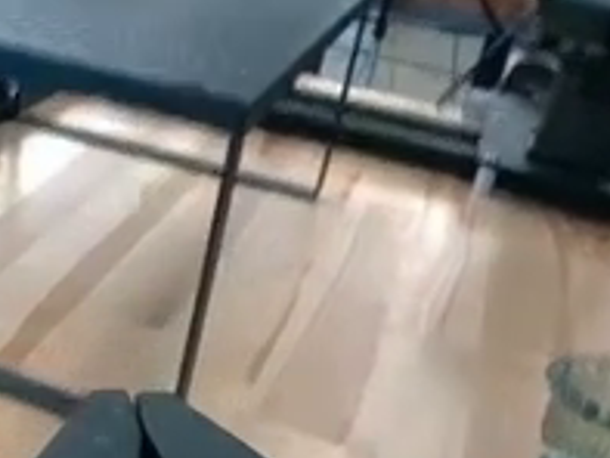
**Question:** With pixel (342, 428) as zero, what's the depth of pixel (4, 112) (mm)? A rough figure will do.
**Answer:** approximately 247 mm

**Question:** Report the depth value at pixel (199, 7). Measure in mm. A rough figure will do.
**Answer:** approximately 457 mm

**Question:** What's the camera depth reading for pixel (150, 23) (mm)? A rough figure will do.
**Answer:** approximately 414 mm

